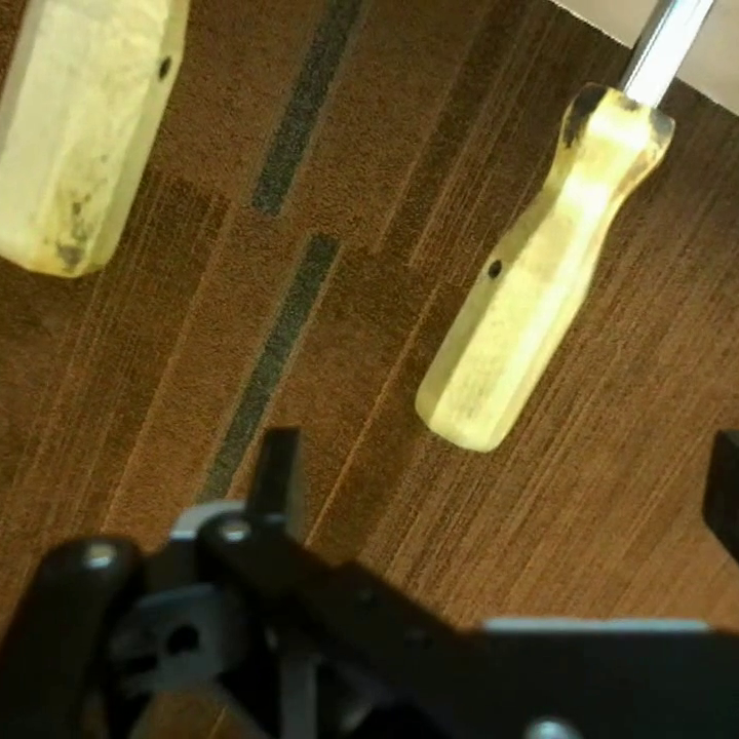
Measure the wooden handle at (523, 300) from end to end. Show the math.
True size ≈ 12.2 cm
Edge pixels: (448, 440), (632, 101)
Size in the image = √((632 - 448)² + (440 - 101)²) = 386 px
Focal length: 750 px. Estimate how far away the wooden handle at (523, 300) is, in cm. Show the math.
Depth = focal length × true size / size in the image = 750 × 12.2 / 386 = 23.7 cm
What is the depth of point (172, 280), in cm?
102.0
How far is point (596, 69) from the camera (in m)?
1.08
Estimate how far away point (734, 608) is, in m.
1.55
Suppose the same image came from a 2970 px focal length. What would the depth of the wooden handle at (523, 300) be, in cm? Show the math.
Depth = focal length × true size / size in the image = 2970 × 12.2 / 386 = 93.9 cm
